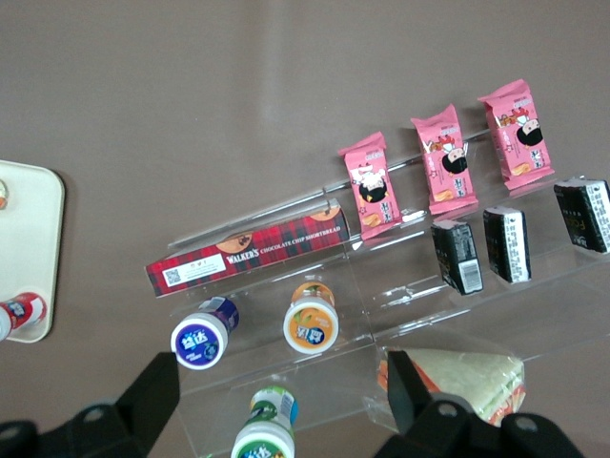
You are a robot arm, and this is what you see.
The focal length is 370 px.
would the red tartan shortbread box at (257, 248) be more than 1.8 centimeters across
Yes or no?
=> Yes.
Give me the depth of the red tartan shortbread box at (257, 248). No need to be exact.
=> Roughly 0.41 meters from the viewpoint.
